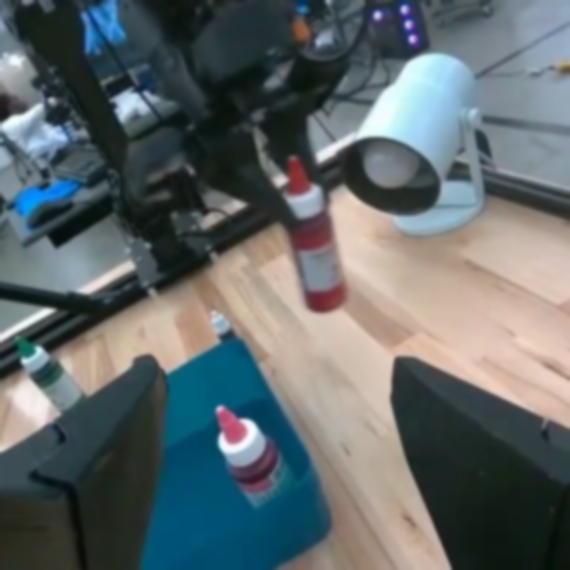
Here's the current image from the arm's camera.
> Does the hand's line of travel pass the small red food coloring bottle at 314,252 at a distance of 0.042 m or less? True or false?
false
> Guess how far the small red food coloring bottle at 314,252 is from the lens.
The camera is 0.368 m from the small red food coloring bottle at 314,252.
